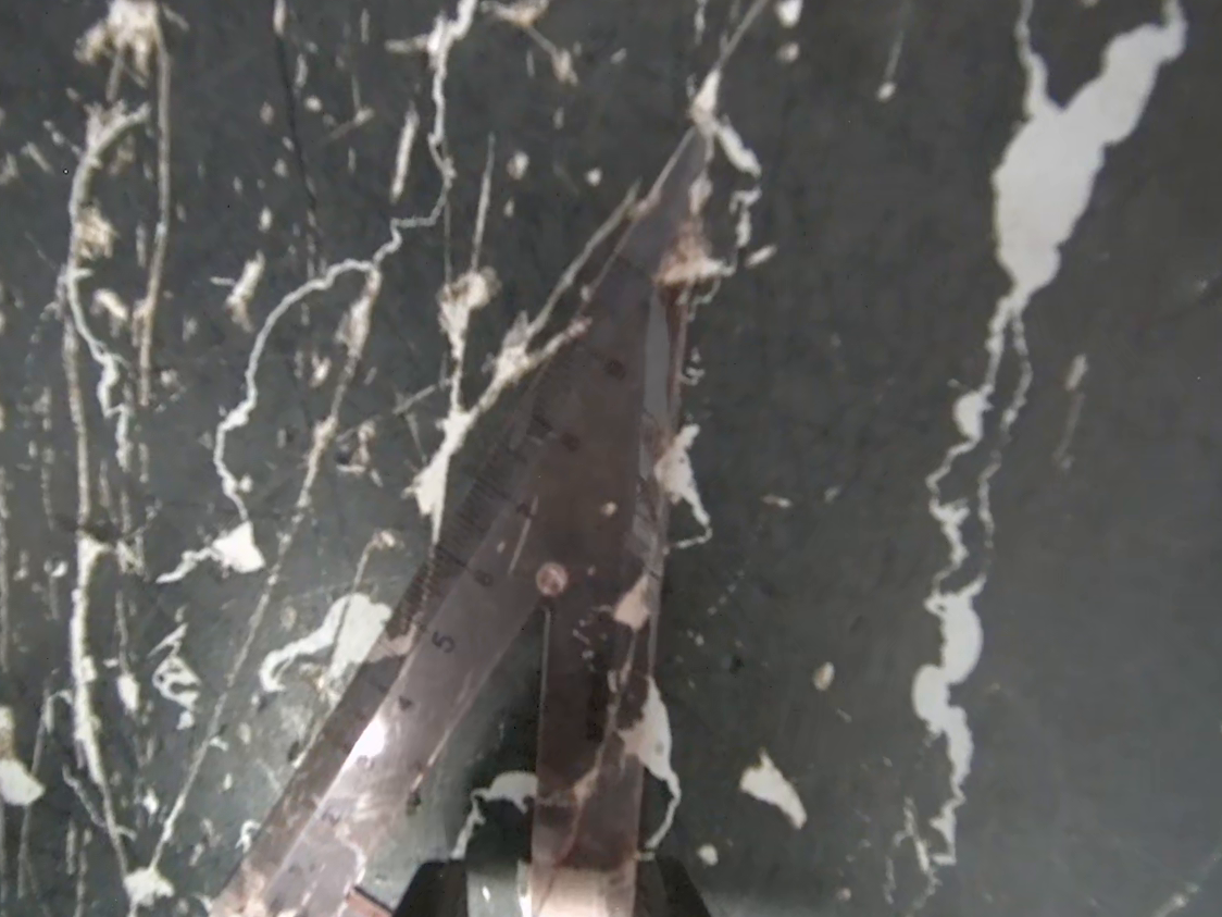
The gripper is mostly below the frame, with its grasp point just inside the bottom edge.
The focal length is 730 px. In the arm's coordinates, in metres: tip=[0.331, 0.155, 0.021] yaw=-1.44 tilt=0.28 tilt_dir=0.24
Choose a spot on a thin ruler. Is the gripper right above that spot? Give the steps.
Thin ruler: at (597, 680)
Spot straight below the gripper: (591, 848)
Error right in the picture ~ 0.001 m
Error up in the picture ~ 0.024 m
Picture right, in the arm's axes = (cos(yaw), sin(yaw)) = (cos(-1.44), sin(-1.44)) = (0.130, -0.991)
Picture up, in the arm's axes = (-sin(yaw), cos(yaw)) = (0.991, 0.130)
Move = error right * picture right + error up * picture up = 0.001 * (0.130, -0.991) + 0.024 * (0.991, 0.130) = (0.024, 0.002) m
New position = tip + move = (0.331, 0.155) + (0.024, 0.002) = (0.355, 0.157) m
Length of the move = sqrt(0.024**2 + 0.002**2) = 0.024 m
Lined up (within 0.02 m)? 0.024 >= 0.02, so no
